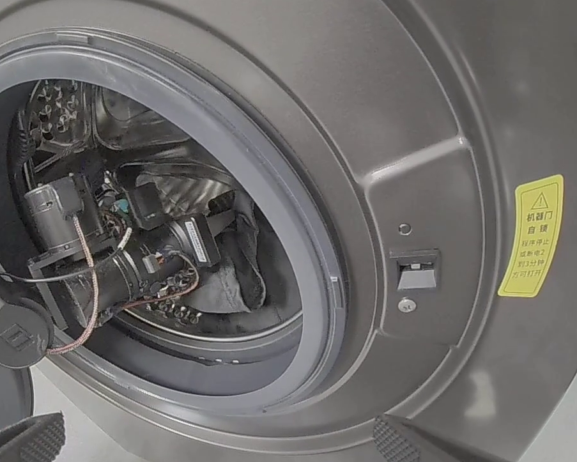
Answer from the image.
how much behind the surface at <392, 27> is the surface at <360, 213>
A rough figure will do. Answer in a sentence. The depth offset of the surface at <360, 213> relative to the surface at <392, 27> is 0.05 metres.
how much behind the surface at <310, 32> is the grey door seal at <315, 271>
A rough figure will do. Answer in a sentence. The depth offset of the grey door seal at <315, 271> relative to the surface at <310, 32> is 0.05 metres.
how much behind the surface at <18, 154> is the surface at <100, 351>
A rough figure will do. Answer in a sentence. The depth offset of the surface at <100, 351> relative to the surface at <18, 154> is 0.07 metres.
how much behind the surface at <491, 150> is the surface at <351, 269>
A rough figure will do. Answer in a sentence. The depth offset of the surface at <351, 269> relative to the surface at <491, 150> is 0.05 metres.
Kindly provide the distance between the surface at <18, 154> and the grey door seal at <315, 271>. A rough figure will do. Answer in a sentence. The grey door seal at <315, 271> lies at a distance from the surface at <18, 154> of about 0.27 metres.
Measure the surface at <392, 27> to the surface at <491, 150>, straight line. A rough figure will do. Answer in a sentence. As the crow flies, the surface at <392, 27> to the surface at <491, 150> is 0.05 metres.
